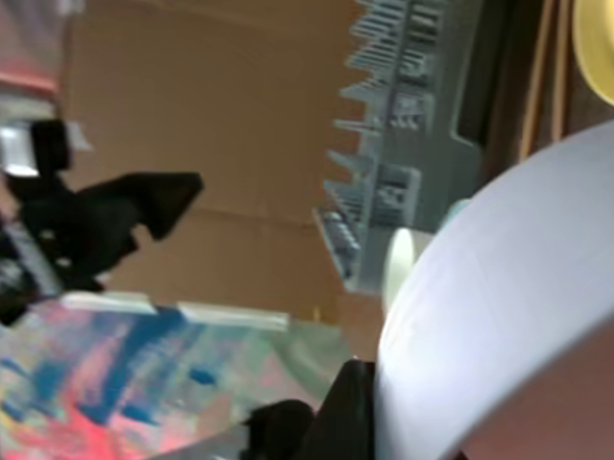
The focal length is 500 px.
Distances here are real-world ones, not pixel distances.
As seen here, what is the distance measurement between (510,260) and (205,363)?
1087mm

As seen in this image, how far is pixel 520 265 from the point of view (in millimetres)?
63

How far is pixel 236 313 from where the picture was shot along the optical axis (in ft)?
3.500

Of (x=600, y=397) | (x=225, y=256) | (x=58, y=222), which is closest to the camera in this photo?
(x=600, y=397)

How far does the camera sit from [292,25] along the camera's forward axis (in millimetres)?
977

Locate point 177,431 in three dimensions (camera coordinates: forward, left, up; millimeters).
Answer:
(1114, 269, -427)

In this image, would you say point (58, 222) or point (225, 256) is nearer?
point (58, 222)

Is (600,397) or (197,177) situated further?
(197,177)

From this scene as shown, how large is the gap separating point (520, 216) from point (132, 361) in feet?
3.648

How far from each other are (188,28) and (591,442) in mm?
992

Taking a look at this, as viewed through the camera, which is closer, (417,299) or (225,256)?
(417,299)

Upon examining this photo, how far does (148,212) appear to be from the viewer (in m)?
0.455

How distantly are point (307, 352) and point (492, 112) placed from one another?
30.62 inches

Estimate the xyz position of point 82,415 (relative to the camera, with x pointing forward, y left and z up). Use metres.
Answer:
(1.095, 0.451, -0.379)

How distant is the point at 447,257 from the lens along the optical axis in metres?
0.080

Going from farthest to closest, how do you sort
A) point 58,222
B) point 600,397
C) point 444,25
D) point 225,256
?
point 225,256, point 444,25, point 58,222, point 600,397

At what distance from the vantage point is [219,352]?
3.568 ft

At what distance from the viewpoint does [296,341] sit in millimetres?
1096

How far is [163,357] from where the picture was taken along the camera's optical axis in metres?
1.082

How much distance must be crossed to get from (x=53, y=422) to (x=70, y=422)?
1.26 inches

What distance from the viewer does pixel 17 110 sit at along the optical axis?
1.004 meters

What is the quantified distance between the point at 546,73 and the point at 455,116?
0.106m

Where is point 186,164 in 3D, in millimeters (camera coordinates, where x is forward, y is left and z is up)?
(1006, 228, 127)
